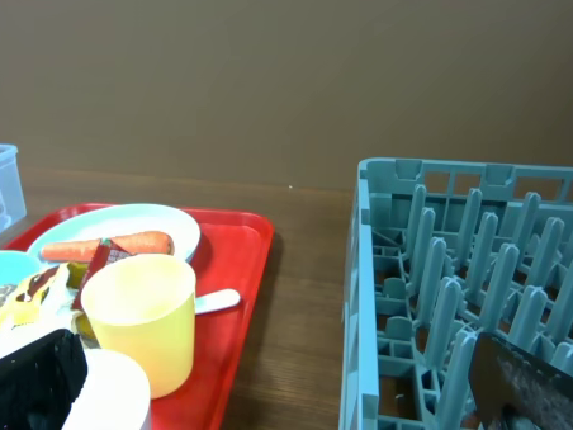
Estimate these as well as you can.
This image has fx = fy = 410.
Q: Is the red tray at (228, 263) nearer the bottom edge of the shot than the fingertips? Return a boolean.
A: False
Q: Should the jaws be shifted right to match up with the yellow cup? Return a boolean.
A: False
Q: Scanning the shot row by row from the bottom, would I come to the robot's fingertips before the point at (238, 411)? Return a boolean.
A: False
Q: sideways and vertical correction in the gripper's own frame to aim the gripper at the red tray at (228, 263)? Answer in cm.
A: Left 5.1 centimetres / down 17.9 centimetres
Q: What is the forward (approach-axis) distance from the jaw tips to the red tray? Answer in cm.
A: 31.1 centimetres
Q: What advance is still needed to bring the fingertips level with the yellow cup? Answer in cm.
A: 18.3 centimetres
